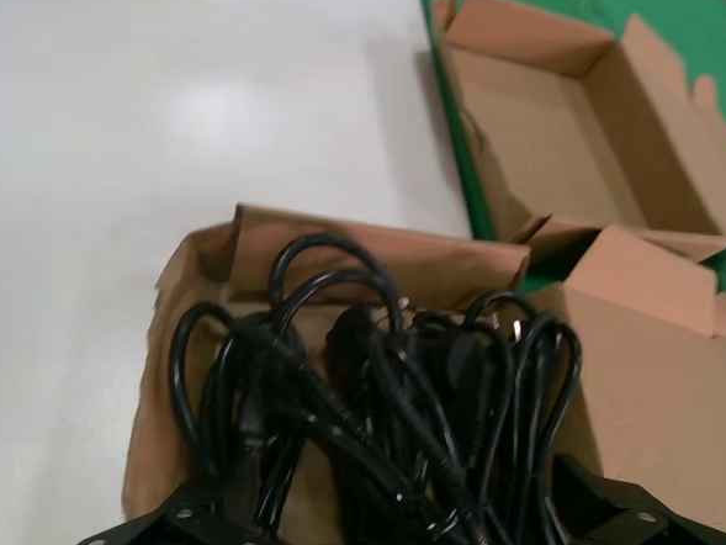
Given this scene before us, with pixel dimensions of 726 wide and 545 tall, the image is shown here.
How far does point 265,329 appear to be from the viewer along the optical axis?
0.220 m

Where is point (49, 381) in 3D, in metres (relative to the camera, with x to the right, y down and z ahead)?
(-0.149, 0.052, 0.230)

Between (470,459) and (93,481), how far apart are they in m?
0.173

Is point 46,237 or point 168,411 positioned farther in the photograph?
point 46,237

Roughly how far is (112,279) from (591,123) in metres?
0.449

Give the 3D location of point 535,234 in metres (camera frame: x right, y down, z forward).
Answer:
(0.114, -0.025, 0.316)

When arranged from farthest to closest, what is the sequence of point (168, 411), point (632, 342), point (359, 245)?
point (632, 342) > point (359, 245) > point (168, 411)

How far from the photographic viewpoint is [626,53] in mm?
464

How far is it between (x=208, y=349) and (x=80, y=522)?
90 millimetres

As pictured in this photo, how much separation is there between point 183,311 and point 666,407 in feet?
0.991

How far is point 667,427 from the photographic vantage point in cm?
30.1

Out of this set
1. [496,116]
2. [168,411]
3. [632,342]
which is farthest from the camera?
[496,116]

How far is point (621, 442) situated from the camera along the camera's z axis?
0.267 meters

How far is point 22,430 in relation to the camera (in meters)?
0.218

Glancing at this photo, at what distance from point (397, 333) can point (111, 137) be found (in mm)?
223

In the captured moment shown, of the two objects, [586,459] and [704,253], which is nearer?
[586,459]

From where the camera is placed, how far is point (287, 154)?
1.119 feet

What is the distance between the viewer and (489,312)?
0.294 meters

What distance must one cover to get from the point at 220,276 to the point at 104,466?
0.341ft

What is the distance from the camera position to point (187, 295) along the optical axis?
23.8 centimetres

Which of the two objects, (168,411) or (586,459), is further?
(586,459)

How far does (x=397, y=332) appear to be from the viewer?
22.9 centimetres

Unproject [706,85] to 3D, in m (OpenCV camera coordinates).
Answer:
(0.424, -0.231, 0.583)
